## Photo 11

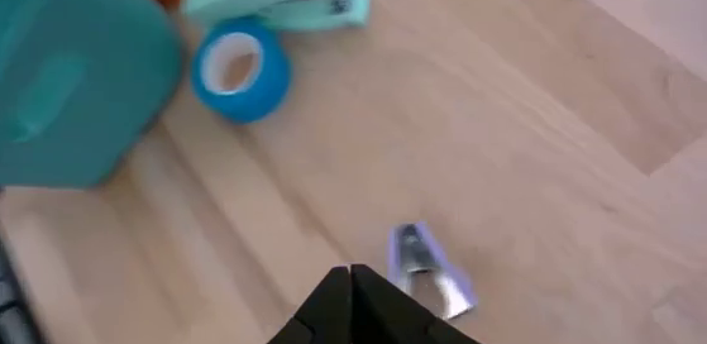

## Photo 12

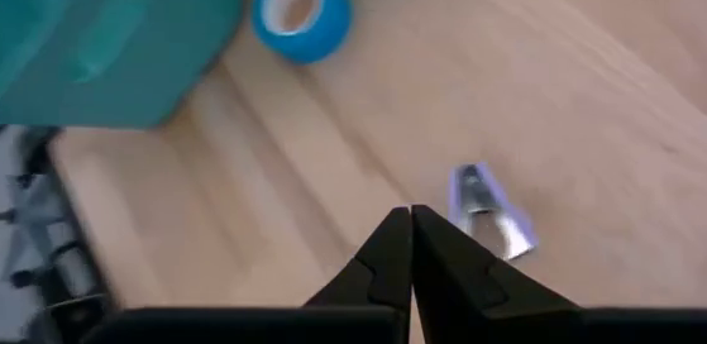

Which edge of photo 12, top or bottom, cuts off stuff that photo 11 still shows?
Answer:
Top
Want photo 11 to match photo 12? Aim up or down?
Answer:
Down
